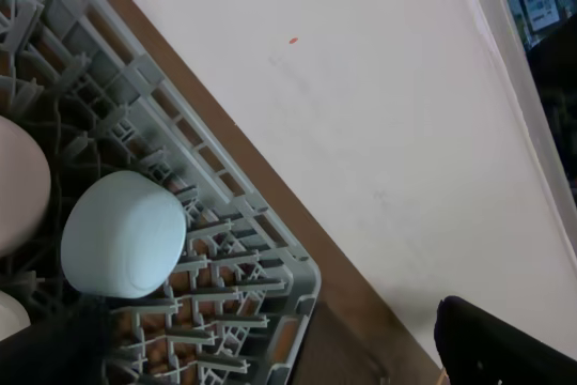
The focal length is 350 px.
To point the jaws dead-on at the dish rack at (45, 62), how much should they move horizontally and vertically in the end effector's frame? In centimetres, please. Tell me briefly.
The offset is 23.3 centimeters left and 3.7 centimeters up.

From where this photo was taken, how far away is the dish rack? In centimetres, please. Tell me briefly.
About 35.7 centimeters from the camera.

